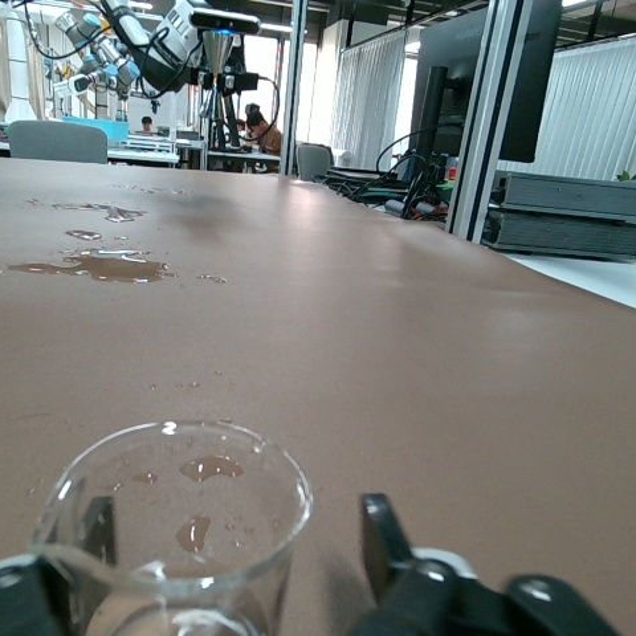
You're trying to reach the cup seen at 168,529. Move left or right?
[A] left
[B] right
A
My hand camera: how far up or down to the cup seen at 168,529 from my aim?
Down by 13 mm.
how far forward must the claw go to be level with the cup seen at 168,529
9 mm.
